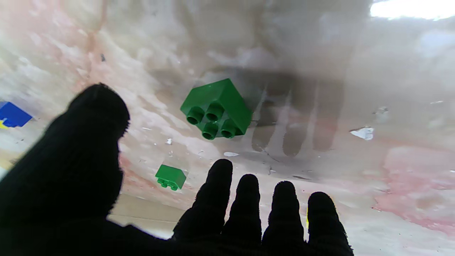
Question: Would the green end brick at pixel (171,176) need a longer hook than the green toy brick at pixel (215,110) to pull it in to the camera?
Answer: yes

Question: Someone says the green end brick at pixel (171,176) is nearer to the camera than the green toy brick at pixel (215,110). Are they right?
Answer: no

